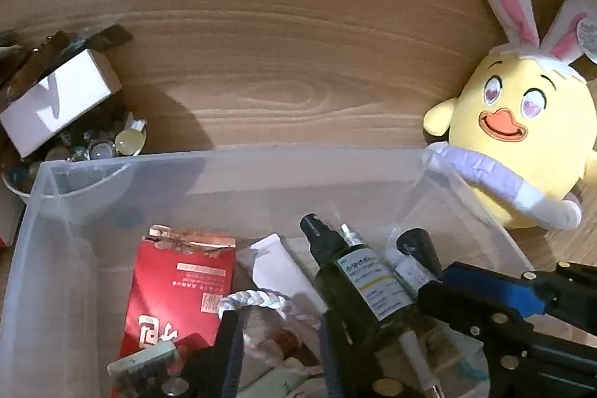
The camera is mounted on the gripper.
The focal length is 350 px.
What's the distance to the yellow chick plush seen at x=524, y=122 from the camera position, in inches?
9.1 inches.
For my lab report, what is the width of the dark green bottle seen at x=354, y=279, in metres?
0.038 metres.
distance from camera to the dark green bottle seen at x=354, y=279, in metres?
0.181 metres.
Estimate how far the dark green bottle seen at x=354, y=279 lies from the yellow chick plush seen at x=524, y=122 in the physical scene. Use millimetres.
208 millimetres.
